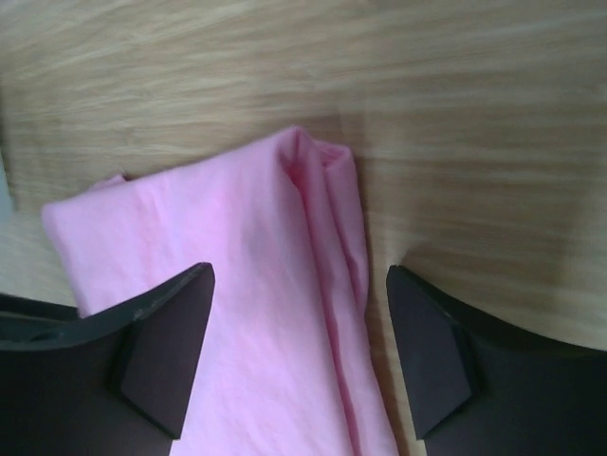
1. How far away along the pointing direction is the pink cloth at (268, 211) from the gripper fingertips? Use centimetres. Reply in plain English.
For the fingertips to be even with the pink cloth at (268, 211), the arm must advance 1.6 cm.
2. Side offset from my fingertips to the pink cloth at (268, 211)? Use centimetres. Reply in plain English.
Relative to the jaws, the side-to-side position of the pink cloth at (268, 211) is 1.1 cm left.
